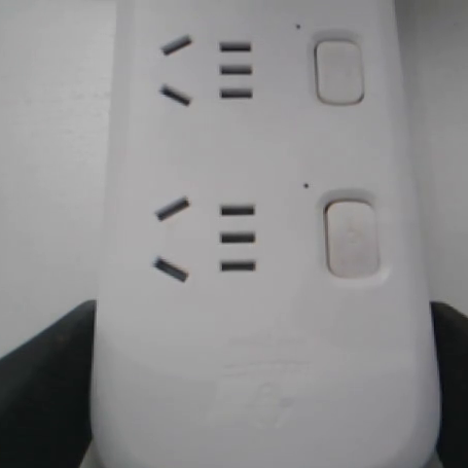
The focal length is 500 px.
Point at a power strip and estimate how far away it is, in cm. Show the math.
Location: (265, 359)
Opposite edges: (105, 246), (419, 246)
Size in the image = 419 - 105 = 314 px
Physical size: about 6.6 cm
Depth = focal length * physical size / size in the image = 500 * 6.6 / 314 = 10.5 cm
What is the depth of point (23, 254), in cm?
13.8
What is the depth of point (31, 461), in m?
0.083
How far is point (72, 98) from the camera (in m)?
0.152
